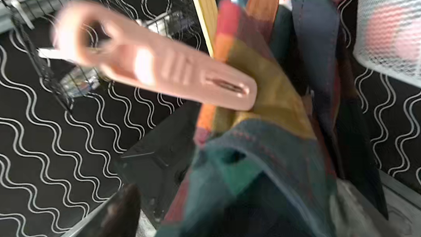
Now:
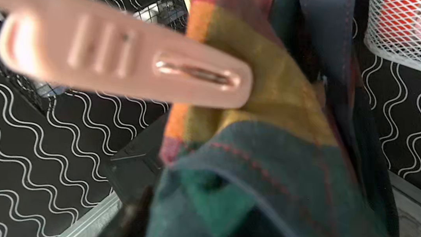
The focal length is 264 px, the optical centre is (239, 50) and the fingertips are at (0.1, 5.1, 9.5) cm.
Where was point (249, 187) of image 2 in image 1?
[257, 158]
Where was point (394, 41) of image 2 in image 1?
[378, 53]
